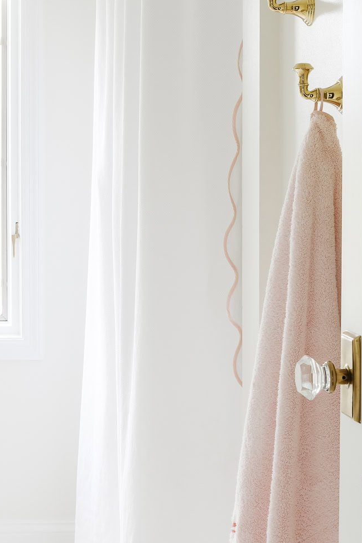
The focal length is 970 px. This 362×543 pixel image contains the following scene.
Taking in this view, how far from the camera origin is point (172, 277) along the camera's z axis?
6.88 feet

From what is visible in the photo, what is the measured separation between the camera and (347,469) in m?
1.14

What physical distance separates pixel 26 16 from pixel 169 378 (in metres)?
1.61

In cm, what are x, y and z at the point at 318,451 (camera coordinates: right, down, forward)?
(19, 25, 138)

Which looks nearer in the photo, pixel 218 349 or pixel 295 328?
pixel 295 328

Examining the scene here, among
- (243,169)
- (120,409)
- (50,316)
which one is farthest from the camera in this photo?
(50,316)

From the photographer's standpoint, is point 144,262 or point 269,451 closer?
point 269,451

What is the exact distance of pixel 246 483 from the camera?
1473mm

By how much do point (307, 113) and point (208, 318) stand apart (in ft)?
2.07

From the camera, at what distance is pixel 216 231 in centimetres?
209

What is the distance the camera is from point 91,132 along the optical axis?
127 inches

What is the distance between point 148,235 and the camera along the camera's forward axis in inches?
82.8

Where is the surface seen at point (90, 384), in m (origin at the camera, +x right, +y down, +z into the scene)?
(-0.27, 0.34, 2.88)

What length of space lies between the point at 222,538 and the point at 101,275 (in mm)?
900

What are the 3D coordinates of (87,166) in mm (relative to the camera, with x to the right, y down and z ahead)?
(-312, -351, 3234)

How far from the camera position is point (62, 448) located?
10.7 feet

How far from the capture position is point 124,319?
230 cm

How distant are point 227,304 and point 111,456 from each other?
0.77 m

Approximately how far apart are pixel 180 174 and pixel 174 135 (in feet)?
0.28

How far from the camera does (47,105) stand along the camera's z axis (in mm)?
3209

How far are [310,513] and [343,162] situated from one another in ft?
1.73

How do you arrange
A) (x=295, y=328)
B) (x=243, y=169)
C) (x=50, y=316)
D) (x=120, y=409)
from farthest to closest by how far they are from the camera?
(x=50, y=316), (x=120, y=409), (x=243, y=169), (x=295, y=328)

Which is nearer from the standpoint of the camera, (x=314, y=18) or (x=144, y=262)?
(x=314, y=18)
